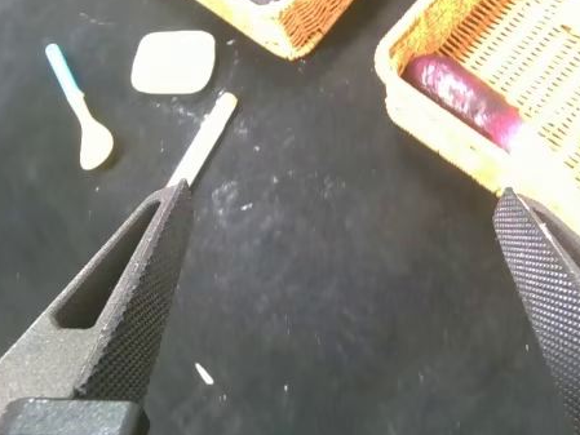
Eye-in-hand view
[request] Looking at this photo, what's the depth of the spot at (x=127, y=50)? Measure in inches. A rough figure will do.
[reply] ~19 in.
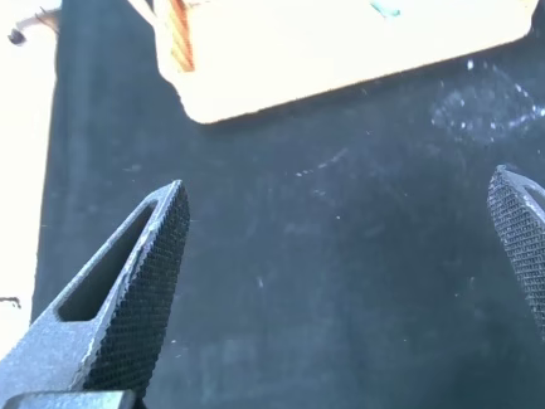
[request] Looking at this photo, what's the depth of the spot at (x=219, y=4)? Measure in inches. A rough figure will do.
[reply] ~21 in.
